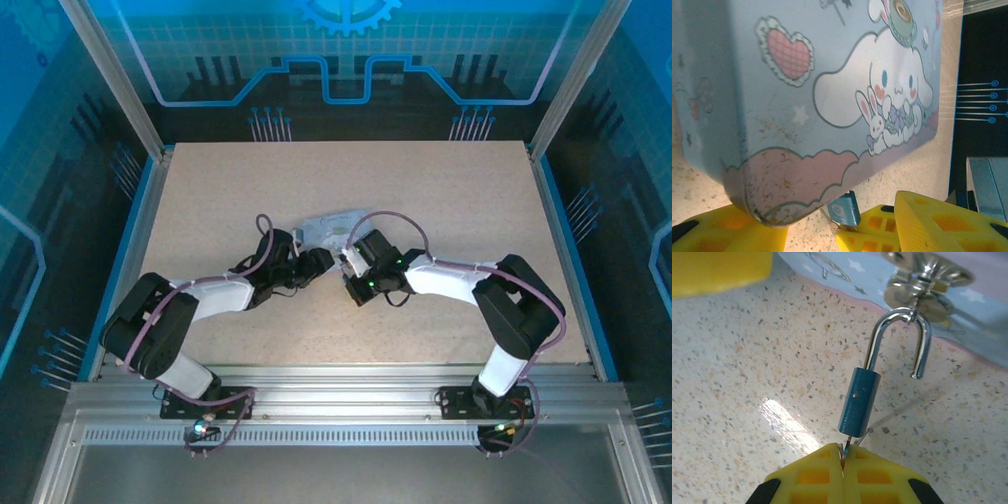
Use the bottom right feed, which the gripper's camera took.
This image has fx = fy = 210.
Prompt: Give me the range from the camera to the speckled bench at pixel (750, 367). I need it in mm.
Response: Approx. 136 mm

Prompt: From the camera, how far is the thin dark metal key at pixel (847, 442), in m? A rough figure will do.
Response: Approx. 0.09 m

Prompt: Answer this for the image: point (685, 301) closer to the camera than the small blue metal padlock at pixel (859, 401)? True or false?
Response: False

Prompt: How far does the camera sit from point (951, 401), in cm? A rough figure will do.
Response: Approx. 10 cm

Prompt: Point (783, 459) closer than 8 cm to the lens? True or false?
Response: False

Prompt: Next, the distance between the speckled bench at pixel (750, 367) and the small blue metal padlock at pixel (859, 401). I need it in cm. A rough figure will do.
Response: Approx. 9 cm

